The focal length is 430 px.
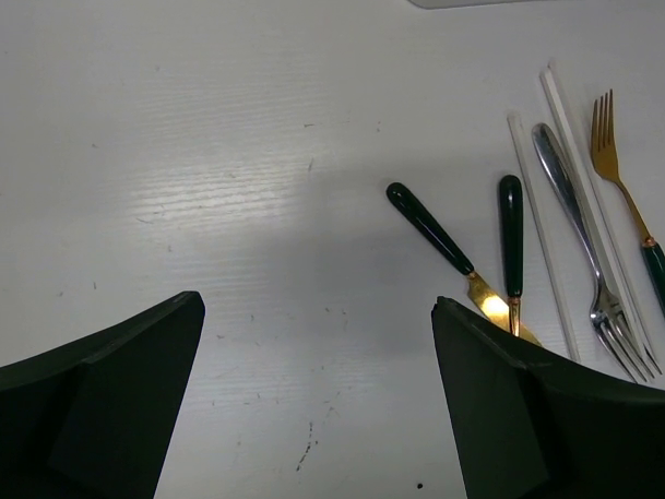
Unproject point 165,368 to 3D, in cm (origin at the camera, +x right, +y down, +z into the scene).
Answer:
(-4.7, 3.3, 11.9)

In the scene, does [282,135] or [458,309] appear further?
[282,135]

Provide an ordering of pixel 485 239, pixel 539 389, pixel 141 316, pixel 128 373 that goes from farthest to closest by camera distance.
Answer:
pixel 485 239, pixel 141 316, pixel 128 373, pixel 539 389

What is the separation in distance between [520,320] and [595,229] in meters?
0.082

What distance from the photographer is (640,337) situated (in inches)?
12.31

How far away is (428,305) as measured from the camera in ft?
0.987

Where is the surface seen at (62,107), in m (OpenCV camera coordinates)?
(-0.173, -0.091, 0.273)

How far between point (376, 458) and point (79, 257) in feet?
0.827

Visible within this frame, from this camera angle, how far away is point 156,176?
28.1cm

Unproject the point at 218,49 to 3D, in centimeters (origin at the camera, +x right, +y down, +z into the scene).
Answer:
(-7.2, -12.8, 27.4)

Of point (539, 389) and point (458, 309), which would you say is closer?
point (539, 389)

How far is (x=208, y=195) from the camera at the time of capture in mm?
284

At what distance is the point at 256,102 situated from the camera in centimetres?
27.9

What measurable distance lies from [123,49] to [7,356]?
220 mm

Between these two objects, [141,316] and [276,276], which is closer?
[141,316]

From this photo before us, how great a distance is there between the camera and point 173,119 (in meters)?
0.277

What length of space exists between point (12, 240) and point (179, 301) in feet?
0.728

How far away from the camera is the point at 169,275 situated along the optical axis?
0.289m

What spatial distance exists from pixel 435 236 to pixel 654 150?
6.60 inches

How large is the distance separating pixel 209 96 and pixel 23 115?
0.119 meters

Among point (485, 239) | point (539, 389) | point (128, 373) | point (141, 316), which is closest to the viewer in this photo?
point (539, 389)

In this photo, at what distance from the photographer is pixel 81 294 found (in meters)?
0.287

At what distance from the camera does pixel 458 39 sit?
0.281 meters
